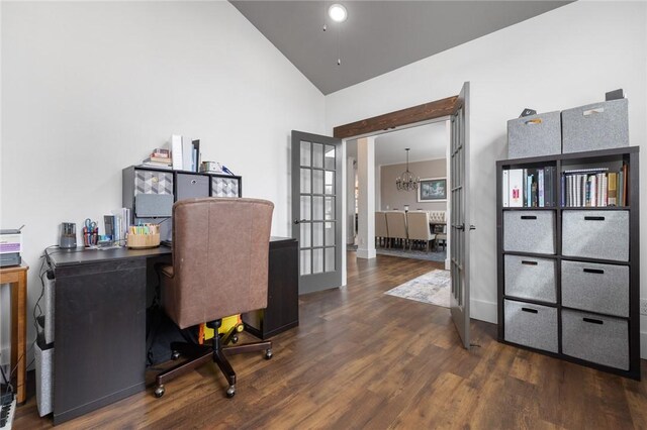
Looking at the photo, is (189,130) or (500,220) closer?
(500,220)

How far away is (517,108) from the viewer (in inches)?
95.6

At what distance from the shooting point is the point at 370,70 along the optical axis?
11.0ft

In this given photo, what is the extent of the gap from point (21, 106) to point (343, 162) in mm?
3016

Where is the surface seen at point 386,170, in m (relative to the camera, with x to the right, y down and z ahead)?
(2.18, -1.56, 9.83)

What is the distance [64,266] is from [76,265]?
0.04m

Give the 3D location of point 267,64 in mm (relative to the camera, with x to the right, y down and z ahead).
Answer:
(-654, -1761, 3312)

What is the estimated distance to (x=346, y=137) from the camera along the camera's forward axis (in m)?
3.80

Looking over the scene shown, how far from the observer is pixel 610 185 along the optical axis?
5.93 ft

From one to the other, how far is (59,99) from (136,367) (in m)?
1.83

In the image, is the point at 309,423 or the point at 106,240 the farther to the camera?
the point at 106,240

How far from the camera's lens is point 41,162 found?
1.86m

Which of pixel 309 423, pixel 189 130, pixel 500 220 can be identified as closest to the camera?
pixel 309 423

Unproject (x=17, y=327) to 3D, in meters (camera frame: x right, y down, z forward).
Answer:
(-1.63, 0.60, 1.52)

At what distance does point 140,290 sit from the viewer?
158cm

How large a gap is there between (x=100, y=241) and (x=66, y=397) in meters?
1.02

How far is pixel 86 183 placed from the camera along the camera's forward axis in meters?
2.04

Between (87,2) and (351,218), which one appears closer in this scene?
(87,2)

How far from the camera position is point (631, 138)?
1967 mm

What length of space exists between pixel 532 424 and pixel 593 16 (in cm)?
276

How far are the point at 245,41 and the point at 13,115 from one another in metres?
2.12

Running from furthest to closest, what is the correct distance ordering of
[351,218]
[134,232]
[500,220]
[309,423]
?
1. [351,218]
2. [500,220]
3. [134,232]
4. [309,423]

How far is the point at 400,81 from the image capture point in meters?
3.23
